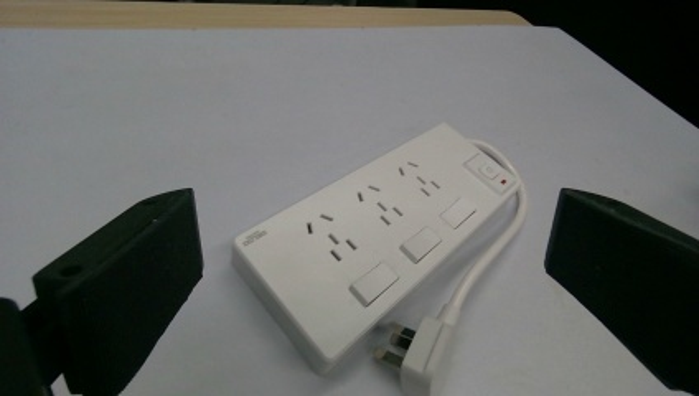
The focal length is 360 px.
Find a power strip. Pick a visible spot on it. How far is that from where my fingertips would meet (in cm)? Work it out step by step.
Where the fingertips would meet: at (381, 204), depth ≈ 11.2 cm
Power strip: at (345, 251), depth ≈ 21.3 cm
Ahead = object depth - fingertip depth = 21.3 - 11.2 = 10.1 cm
Right of the fingertips ≈ -1.2 cm
Down from the fingertips ≈ 3.0 cm
Distance = √(ahead² + right² + down²) = √(10.1² + (-1.2)² + 3.0²) = 10.6 cm
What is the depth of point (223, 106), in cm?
29.8
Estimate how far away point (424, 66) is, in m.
0.42
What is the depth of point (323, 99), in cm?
33.5
